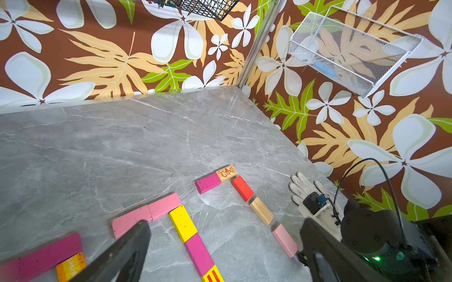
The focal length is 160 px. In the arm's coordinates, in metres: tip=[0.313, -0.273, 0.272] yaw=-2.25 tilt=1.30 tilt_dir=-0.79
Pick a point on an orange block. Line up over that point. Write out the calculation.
Orange block: at (70, 267)
Spot straight below the gripper: below the picture
Offset right in the picture ≈ -0.140 m
Offset up in the picture ≈ 0.011 m
Picture right, in the arm's axes = (cos(yaw), sin(yaw)) = (cos(-2.25), sin(-2.25)) = (-0.628, -0.778)
Picture up, in the arm's axes = (-sin(yaw), cos(yaw)) = (0.778, -0.628)
Move = offset right * picture right + offset up * picture up = -0.140 * (-0.628, -0.778) + 0.011 * (0.778, -0.628) = (0.096, 0.102) m
Goal = tip + move = (0.313, -0.273) + (0.096, 0.102) = (0.409, -0.171) m
Distance to move = sqrt(0.096^2 + 0.102^2) = 0.140 m
Lined up to begin with (within 0.02 m)? 0.140 >= 0.02, so no
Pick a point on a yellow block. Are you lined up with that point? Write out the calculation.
Yellow block: at (182, 223)
Spot straight below the gripper: below the picture
Offset right in the picture ≈ 0.006 m
Offset up in the picture ≈ 0.086 m
Picture right, in the arm's axes = (cos(yaw), sin(yaw)) = (cos(-2.25), sin(-2.25)) = (-0.628, -0.778)
Picture up, in the arm's axes = (-sin(yaw), cos(yaw)) = (0.778, -0.628)
Move = offset right * picture right + offset up * picture up = 0.006 * (-0.628, -0.778) + 0.086 * (0.778, -0.628) = (0.063, -0.059) m
Goal = tip + move = (0.313, -0.273) + (0.063, -0.059) = (0.376, -0.332) m
Distance to move = sqrt(0.063^2 + (-0.059)^2) = 0.086 m
Lined up (within 0.02 m)? 0.086 >= 0.02, so no
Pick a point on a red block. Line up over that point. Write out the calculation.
Red block: at (243, 188)
Spot straight below the gripper: below the picture
Offset right in the picture ≈ 0.146 m
Offset up in the picture ≈ 0.185 m
Picture right, in the arm's axes = (cos(yaw), sin(yaw)) = (cos(-2.25), sin(-2.25)) = (-0.628, -0.778)
Picture up, in the arm's axes = (-sin(yaw), cos(yaw)) = (0.778, -0.628)
Move = offset right * picture right + offset up * picture up = 0.146 * (-0.628, -0.778) + 0.185 * (0.778, -0.628) = (0.052, -0.230) m
Goal = tip + move = (0.313, -0.273) + (0.052, -0.230) = (0.365, -0.503) m
Distance to move = sqrt(0.052^2 + (-0.230)^2) = 0.236 m
Lined up to begin with (within 0.02 m)? 0.236 >= 0.02, so no
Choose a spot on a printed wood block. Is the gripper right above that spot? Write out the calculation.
Printed wood block: at (227, 172)
Spot straight below the gripper: below the picture
Offset right in the picture ≈ 0.099 m
Offset up in the picture ≈ 0.219 m
Picture right, in the arm's axes = (cos(yaw), sin(yaw)) = (cos(-2.25), sin(-2.25)) = (-0.628, -0.778)
Picture up, in the arm's axes = (-sin(yaw), cos(yaw)) = (0.778, -0.628)
Move = offset right * picture right + offset up * picture up = 0.099 * (-0.628, -0.778) + 0.219 * (0.778, -0.628) = (0.108, -0.215) m
Goal = tip + move = (0.313, -0.273) + (0.108, -0.215) = (0.421, -0.488) m
Distance to move = sqrt(0.108^2 + (-0.215)^2) = 0.241 m
Lined up (within 0.02 m)? 0.241 >= 0.02, so no
